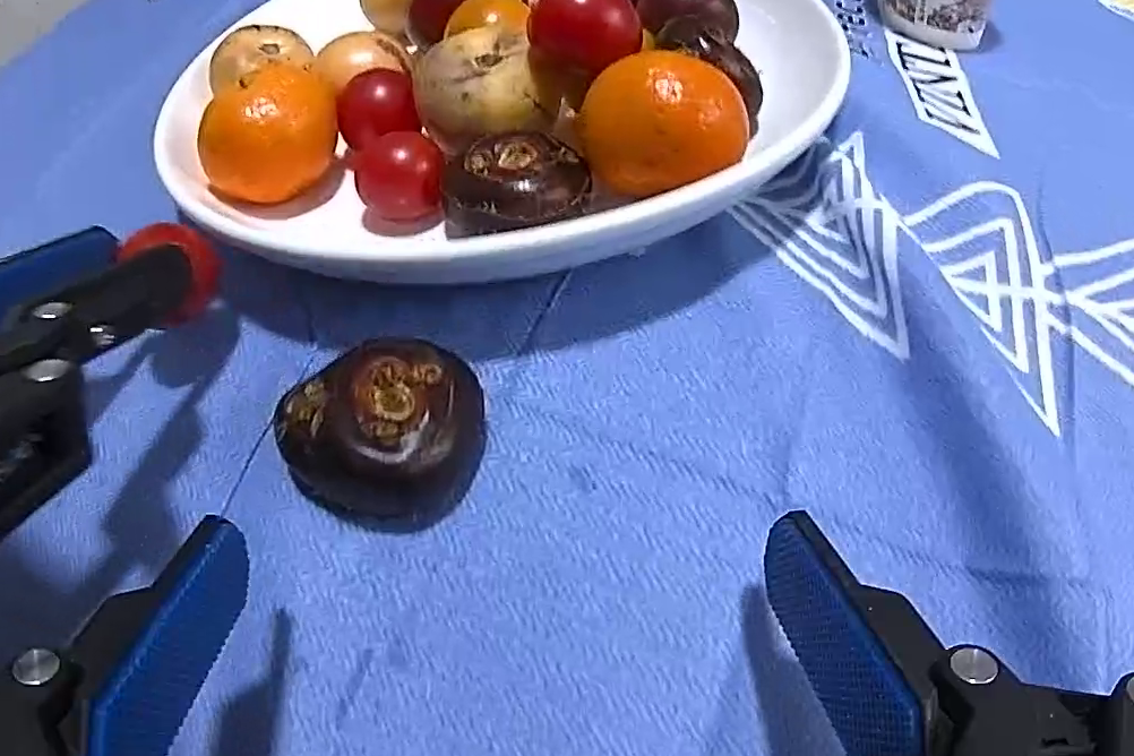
- grip width for the dark brown chestnut-like fruit at (381, 435): 0.049 metres
- distance from camera to the white plate: 0.233 metres
- the white plate at (790, 36) to the dark brown chestnut-like fruit at (381, 435) dist: 0.208 metres
